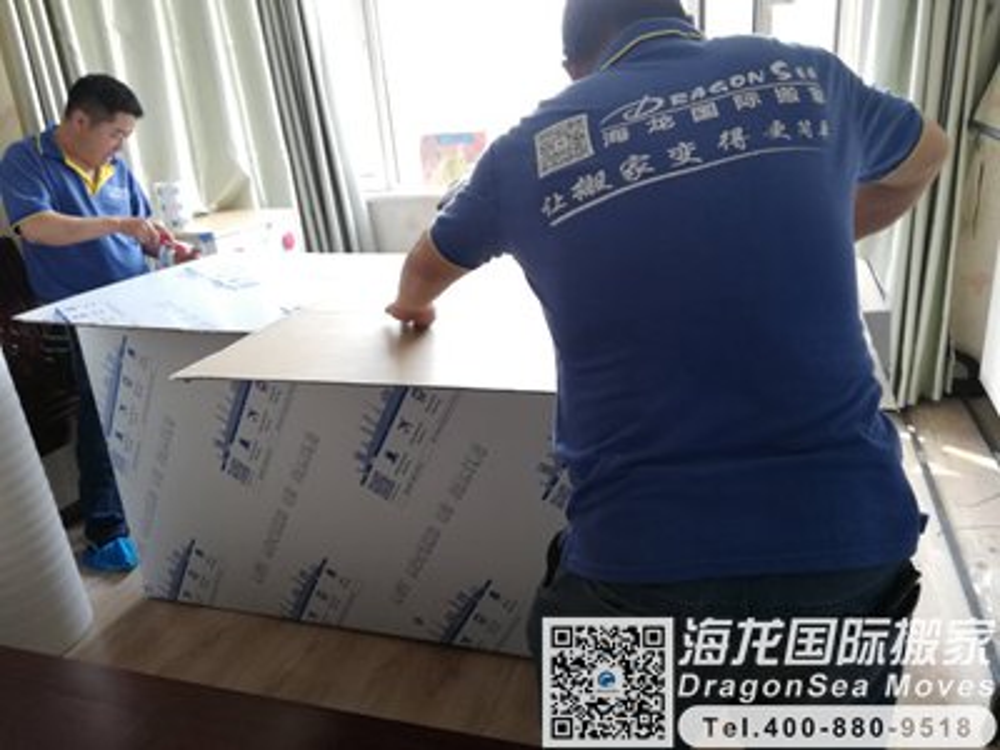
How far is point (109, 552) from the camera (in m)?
2.581
